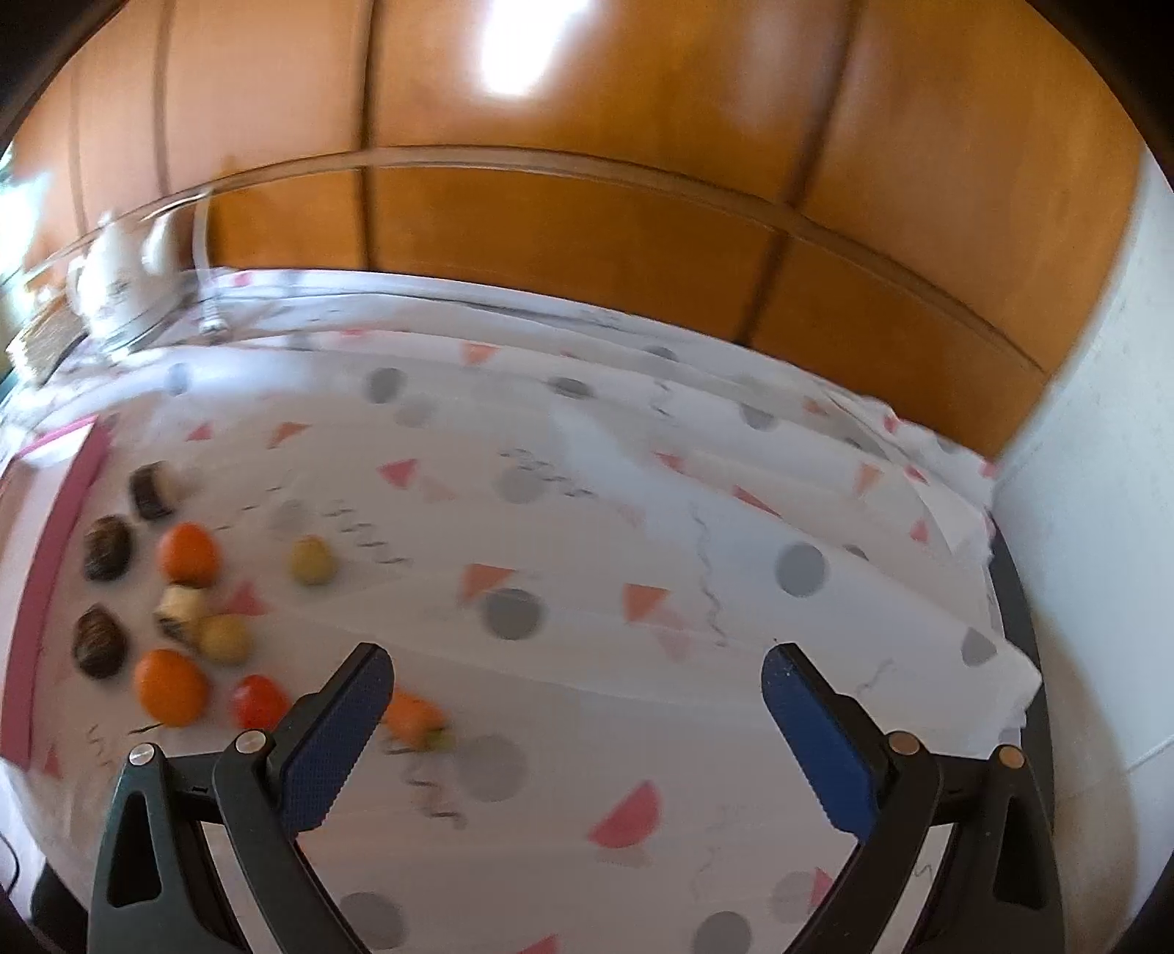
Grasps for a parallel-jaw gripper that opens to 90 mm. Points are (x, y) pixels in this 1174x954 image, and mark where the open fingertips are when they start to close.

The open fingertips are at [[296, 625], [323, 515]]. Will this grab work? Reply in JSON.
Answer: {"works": true}

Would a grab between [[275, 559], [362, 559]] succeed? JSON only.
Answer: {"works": true}

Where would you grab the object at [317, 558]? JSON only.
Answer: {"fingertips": [[281, 589], [349, 546]]}

